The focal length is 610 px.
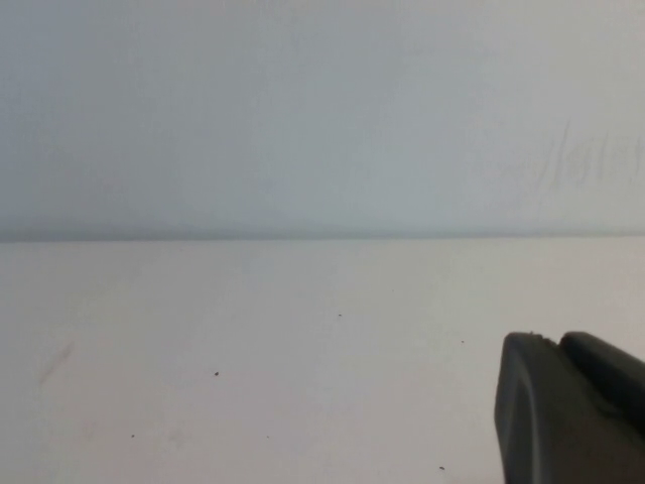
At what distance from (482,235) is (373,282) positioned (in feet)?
0.619

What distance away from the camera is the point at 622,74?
687 mm

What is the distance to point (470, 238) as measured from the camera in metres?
0.806

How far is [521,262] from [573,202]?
0.374 ft

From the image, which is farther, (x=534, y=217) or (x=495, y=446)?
(x=534, y=217)

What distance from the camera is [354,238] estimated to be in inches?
32.33

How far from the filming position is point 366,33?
67.5 cm

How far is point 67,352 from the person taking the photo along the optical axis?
1.893ft

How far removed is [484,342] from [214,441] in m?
0.264

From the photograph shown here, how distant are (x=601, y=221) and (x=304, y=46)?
1.419 ft

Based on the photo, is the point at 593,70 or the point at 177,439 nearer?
the point at 177,439

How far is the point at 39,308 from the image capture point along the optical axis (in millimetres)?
668

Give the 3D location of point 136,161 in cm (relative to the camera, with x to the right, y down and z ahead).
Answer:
(-22.9, -11.1, 77.0)

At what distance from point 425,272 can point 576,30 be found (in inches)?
12.24

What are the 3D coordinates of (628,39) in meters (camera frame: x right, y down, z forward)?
(0.338, -0.230, 0.668)

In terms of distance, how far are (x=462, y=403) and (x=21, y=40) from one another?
0.614 metres

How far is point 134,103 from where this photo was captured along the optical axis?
0.730m

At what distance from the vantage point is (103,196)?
79.7 centimetres

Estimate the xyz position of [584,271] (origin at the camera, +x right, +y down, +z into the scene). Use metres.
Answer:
(0.303, 0.025, 0.701)

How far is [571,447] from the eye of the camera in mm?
70

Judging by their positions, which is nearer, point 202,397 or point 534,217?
point 202,397
